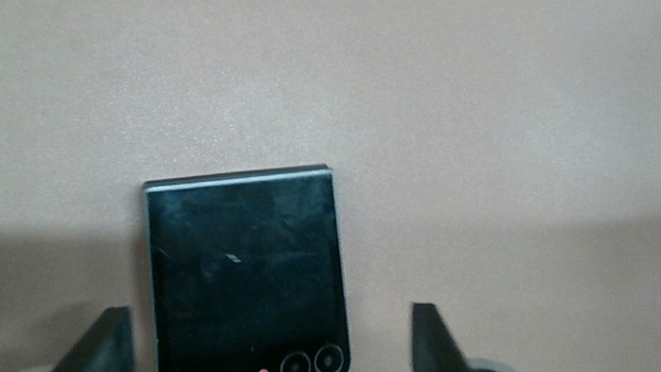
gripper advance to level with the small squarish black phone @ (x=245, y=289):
15 millimeters
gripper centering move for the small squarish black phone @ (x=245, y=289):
11 millimeters left, 3 millimeters up
